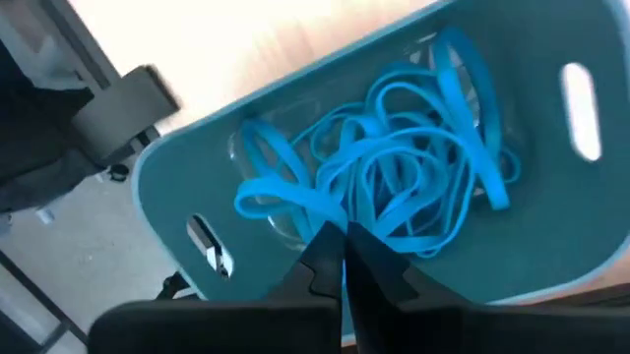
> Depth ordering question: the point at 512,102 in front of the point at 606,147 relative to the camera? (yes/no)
no
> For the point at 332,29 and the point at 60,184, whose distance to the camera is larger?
The point at 60,184 lies farther out.
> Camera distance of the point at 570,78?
I'd estimate 0.133 m.
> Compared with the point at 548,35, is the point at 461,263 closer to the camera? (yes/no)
no
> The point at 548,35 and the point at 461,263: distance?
About 0.089 m, straight-line.
